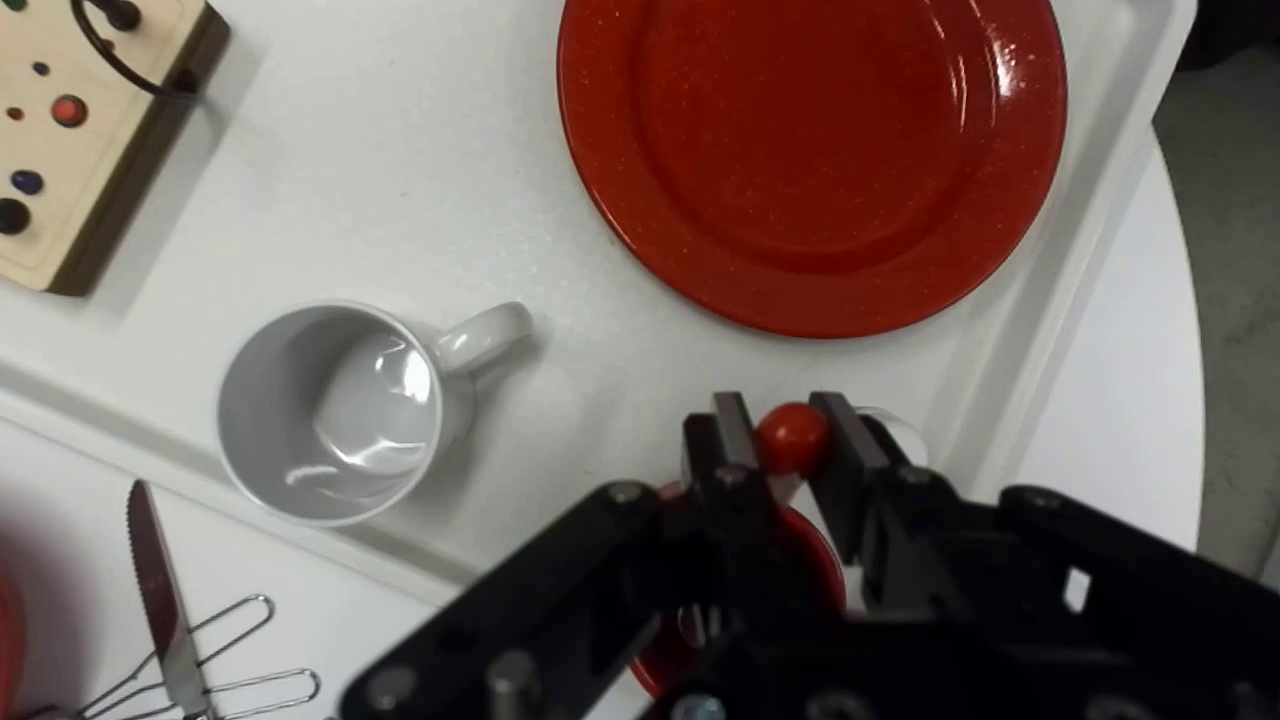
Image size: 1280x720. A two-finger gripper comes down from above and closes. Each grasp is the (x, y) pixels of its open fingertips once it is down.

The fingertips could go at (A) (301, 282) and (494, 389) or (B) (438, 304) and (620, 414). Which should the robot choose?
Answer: A

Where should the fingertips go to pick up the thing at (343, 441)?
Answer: [[389, 293], [394, 519]]

